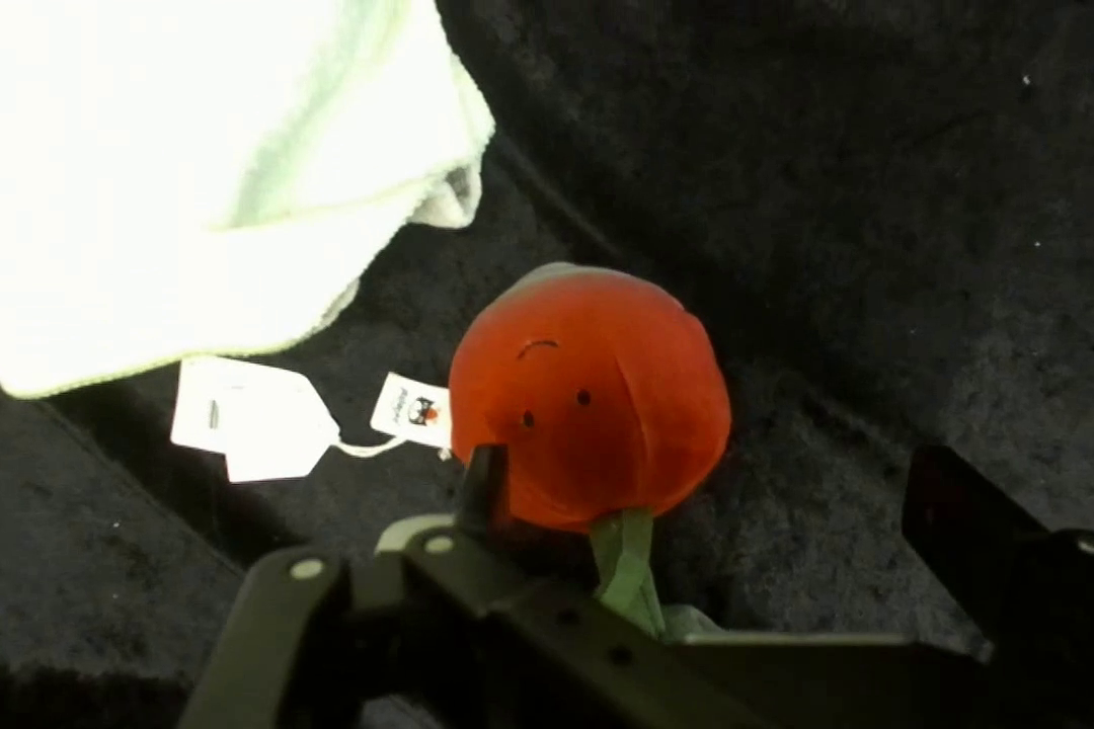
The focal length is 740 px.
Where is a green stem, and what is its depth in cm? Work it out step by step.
Pixel: (626, 566)
Opposite edges: (599, 578), (651, 572)
Apparent size = sqrt((651 - 599)^2 + (578 - 572)^2) = 52 px
Real size: about 1.4 cm
Distance = focal length * real size / apparent size = 740 * 1.4 / 52 = 19.9 cm
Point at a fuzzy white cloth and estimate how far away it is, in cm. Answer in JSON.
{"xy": [141, 193], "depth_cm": 17.8}
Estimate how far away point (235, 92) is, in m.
0.143
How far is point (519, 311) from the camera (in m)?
0.195
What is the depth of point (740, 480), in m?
0.267
